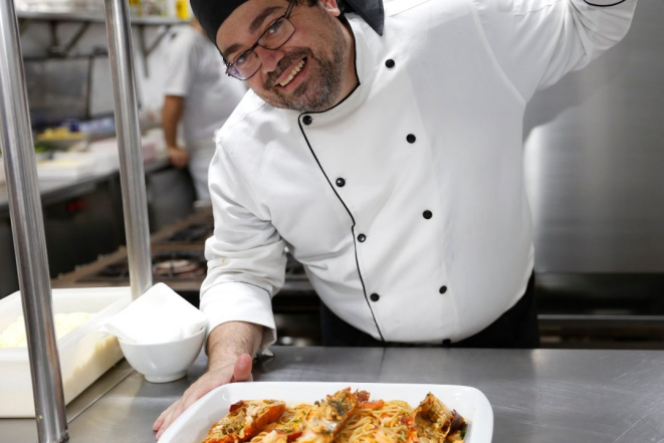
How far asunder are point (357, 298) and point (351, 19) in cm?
71

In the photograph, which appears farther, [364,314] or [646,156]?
[646,156]

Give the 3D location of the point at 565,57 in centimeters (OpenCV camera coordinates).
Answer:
(61, -43, 191)

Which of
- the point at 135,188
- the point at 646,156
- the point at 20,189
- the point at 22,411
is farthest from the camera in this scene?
the point at 646,156

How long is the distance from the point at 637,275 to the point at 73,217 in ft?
10.8

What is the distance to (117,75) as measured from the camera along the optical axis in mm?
1604

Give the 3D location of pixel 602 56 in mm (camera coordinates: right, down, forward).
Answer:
(973, -593, 2604)

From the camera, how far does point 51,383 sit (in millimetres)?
1249

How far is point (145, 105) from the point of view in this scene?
6.18m

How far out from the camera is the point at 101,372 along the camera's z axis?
1595 mm

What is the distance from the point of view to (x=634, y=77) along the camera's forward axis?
2617mm

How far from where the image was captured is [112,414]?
56.2 inches

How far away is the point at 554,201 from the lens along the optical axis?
2729mm

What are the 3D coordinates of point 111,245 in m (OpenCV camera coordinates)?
(-1.50, 0.16, 4.89)

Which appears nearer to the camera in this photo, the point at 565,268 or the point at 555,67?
the point at 555,67

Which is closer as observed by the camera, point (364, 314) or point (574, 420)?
point (574, 420)

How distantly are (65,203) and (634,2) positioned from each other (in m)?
3.58

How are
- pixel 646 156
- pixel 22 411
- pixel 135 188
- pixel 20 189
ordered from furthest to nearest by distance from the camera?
pixel 646 156 > pixel 135 188 > pixel 22 411 > pixel 20 189

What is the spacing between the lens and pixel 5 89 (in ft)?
3.73

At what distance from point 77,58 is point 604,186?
14.1ft

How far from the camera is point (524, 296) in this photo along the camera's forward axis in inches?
79.9

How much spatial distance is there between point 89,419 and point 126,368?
25 cm

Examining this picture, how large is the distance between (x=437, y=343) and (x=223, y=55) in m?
0.89
